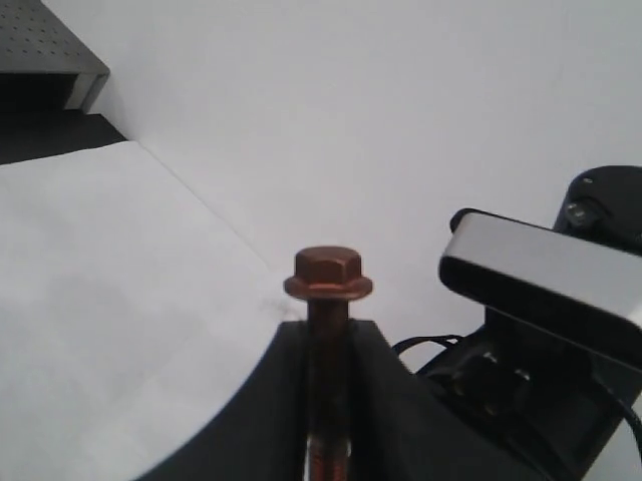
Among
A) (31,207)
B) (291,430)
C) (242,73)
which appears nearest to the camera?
(291,430)

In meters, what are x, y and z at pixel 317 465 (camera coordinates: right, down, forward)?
(-0.001, 0.052, 0.104)

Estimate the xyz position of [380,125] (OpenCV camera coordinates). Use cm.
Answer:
(8.0, -12.7, 67.0)

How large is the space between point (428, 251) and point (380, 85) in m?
0.238

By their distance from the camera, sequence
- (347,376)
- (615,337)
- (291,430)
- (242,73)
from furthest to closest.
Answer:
(242,73) → (615,337) → (347,376) → (291,430)

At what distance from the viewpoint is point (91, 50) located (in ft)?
2.530

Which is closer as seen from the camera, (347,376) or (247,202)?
(347,376)

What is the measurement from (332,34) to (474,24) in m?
0.179

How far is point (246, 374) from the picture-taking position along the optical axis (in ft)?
1.978

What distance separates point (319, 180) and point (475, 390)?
0.547 meters

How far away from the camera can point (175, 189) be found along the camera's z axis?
2.529 ft

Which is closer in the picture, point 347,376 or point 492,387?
point 347,376

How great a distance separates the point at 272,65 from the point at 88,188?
11.60 inches

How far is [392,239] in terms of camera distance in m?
0.714

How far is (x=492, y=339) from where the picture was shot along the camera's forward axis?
0.205m

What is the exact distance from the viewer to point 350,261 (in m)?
0.104

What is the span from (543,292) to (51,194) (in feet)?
1.899

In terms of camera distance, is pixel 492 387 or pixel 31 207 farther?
pixel 31 207

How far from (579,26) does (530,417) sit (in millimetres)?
531

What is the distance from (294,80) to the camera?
27.11 inches

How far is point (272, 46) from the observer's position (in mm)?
684

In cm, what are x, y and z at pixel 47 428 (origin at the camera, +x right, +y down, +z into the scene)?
(-23.0, 17.6, 42.0)

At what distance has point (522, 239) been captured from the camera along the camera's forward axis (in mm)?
199
